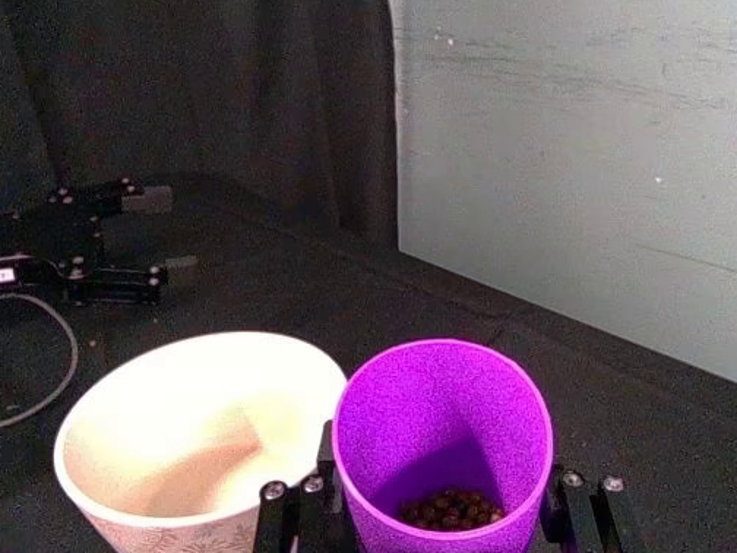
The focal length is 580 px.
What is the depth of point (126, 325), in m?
0.488
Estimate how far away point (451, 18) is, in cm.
82.8
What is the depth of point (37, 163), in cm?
76.2
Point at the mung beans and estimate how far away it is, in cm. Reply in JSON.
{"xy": [451, 511], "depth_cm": 16.6}
